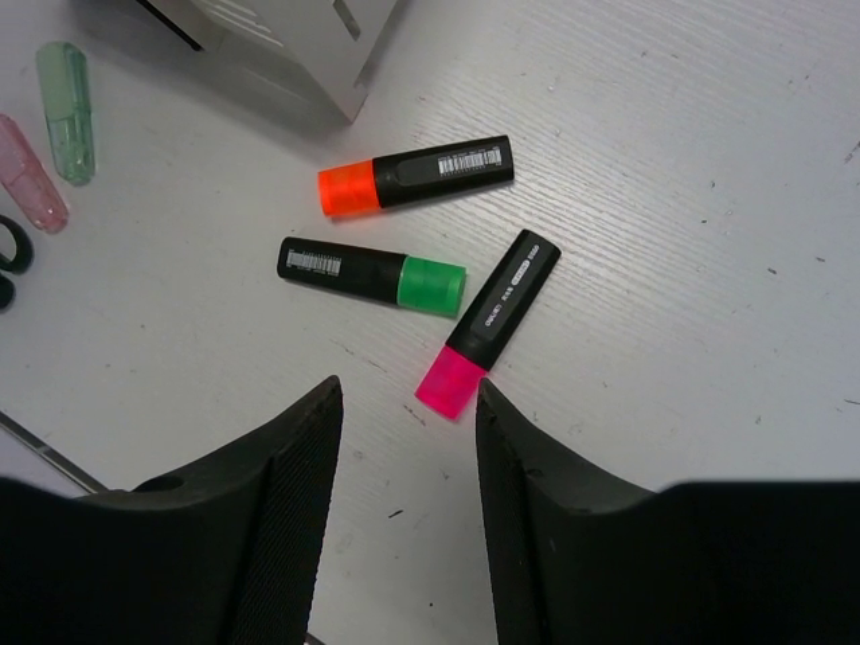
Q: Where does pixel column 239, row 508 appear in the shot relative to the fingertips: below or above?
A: below
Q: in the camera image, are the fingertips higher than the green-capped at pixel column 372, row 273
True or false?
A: false
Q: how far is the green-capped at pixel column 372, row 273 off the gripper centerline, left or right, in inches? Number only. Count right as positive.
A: -1.0
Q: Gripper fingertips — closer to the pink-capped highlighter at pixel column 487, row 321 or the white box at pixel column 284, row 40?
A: pink-capped highlighter
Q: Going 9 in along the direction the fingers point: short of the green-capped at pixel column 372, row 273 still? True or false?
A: false
